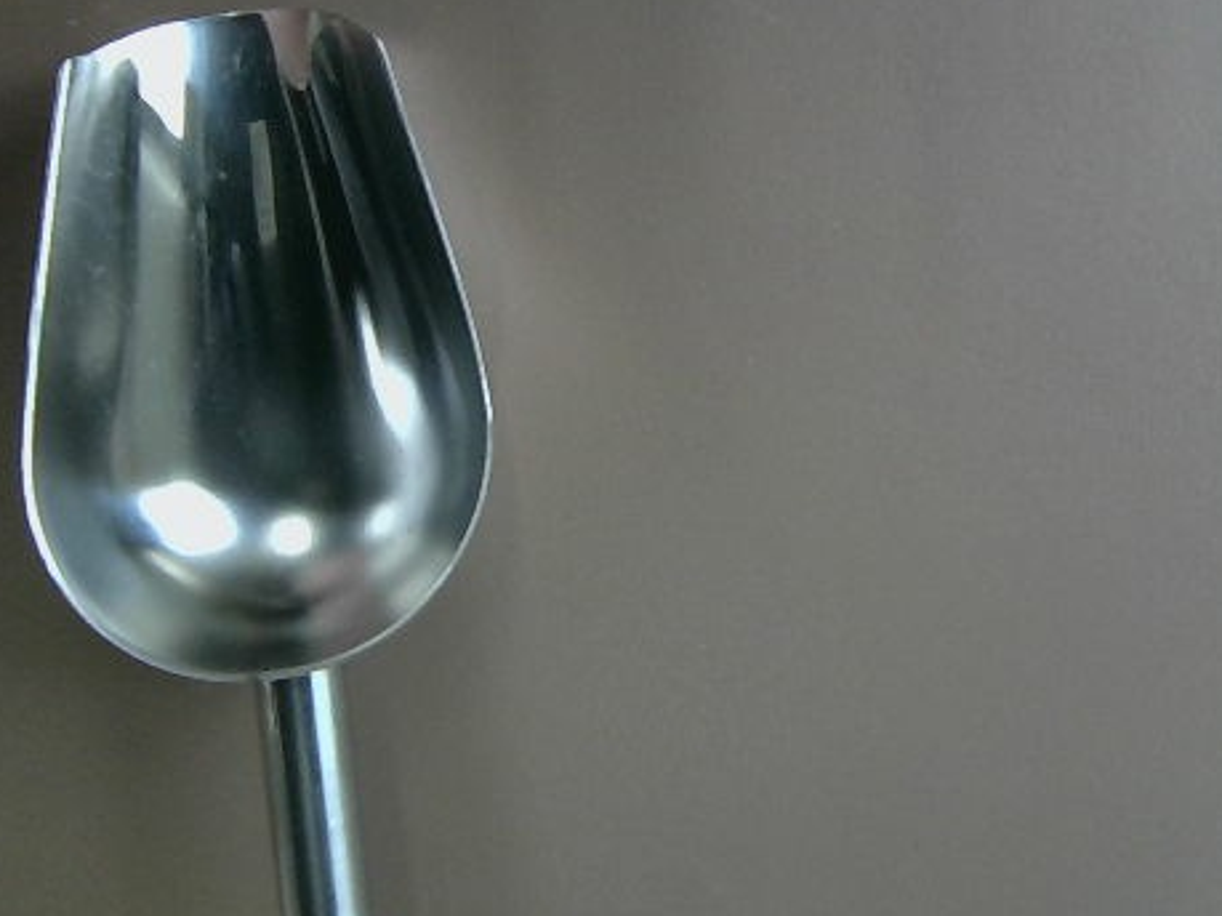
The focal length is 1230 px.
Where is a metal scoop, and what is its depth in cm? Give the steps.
Location: (256, 379)
Edge pixels: (25, 487), (485, 487)
Size in pixels = 485 - 25 = 460 px
Actual size: about 9.5 cm
Distance = focal length * actual size / size in pixels = 1230 * 9.5 / 460 = 25.4 cm
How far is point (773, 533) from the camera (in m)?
0.308
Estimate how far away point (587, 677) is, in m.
0.308
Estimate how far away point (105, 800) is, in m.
0.302
